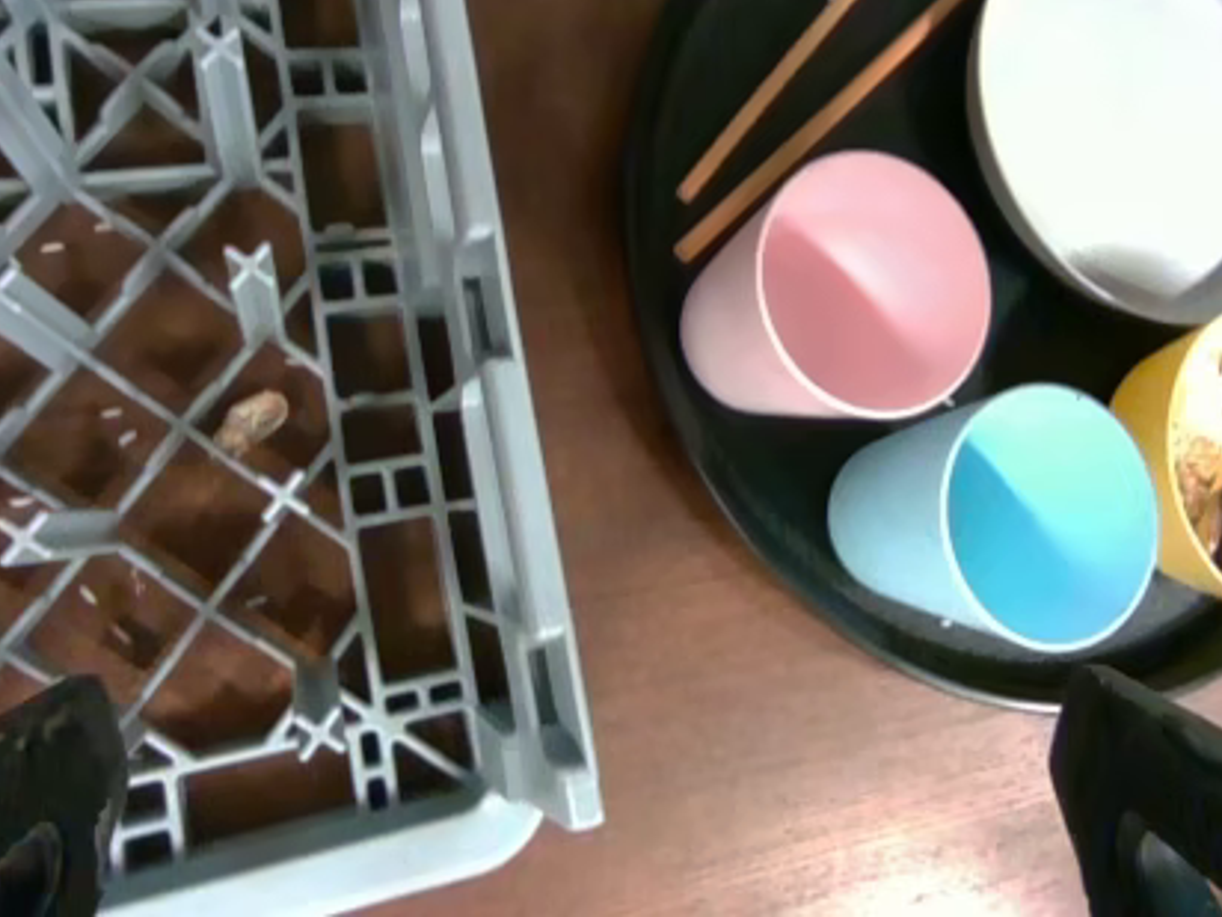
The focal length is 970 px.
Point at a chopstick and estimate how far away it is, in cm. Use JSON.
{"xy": [748, 120], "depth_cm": 36.5}
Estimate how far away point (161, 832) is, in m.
0.272
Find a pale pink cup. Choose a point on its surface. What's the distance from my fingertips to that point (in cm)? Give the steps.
Where the fingertips would meet: at (587, 726), depth: about 9.5 cm
Pale pink cup: at (834, 327), depth: about 31.9 cm
Ahead = object depth - fingertip depth = 31.9 - 9.5 = 22.4 cm
Right of the fingertips: about 8.0 cm
Down from the fingertips: about -5.3 cm
Total distance = sqrt(ahead^2 + right^2 + down^2) = sqrt(22.4^2 + 8.0^2 + (-5.3)^2) = 24.4 cm
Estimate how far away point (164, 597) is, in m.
0.289
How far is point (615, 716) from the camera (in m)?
0.325
